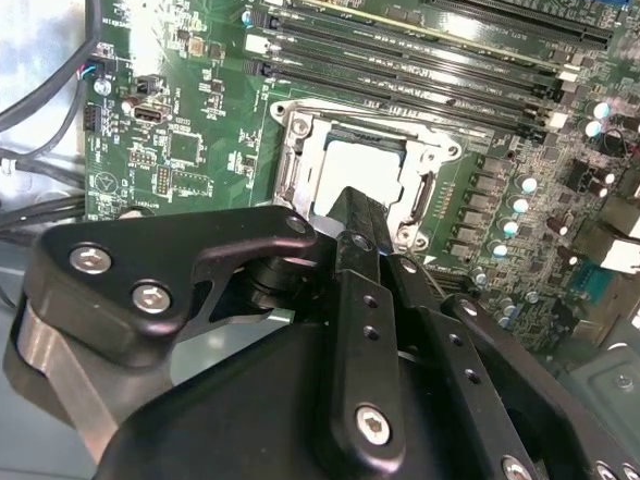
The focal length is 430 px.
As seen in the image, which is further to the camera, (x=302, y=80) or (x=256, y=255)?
(x=302, y=80)

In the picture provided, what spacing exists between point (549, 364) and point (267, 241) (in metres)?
0.259

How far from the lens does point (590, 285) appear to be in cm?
26.1

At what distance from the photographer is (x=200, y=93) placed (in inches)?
8.60

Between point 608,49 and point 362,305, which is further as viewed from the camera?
point 608,49

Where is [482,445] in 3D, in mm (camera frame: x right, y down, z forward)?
(26, 33, 69)

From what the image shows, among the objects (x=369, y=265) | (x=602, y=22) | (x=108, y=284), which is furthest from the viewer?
(x=602, y=22)

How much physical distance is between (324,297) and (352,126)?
0.442 feet

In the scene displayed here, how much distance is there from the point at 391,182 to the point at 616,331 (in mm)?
158

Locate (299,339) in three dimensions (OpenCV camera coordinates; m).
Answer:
(-0.004, 0.020, 0.087)

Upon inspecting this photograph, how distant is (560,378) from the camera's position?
0.799ft

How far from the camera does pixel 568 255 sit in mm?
251

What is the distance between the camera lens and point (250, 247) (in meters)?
0.101

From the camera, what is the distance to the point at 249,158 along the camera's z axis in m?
0.233

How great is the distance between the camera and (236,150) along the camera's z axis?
0.759 feet

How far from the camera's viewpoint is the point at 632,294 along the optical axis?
0.237m

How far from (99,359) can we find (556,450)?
9.0 centimetres

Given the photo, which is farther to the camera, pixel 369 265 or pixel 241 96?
pixel 241 96

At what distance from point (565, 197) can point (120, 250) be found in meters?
0.244

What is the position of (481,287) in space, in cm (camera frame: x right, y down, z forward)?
(9.8, 2.9, 25.9)

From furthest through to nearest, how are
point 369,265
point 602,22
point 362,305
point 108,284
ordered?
1. point 602,22
2. point 369,265
3. point 362,305
4. point 108,284

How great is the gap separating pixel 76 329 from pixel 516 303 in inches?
10.51

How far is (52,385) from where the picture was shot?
0.246ft
